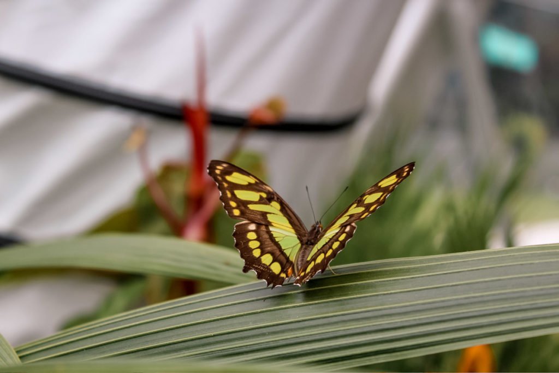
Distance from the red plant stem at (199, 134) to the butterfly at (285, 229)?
0.137 metres
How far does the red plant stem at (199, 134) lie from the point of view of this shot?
0.367 metres
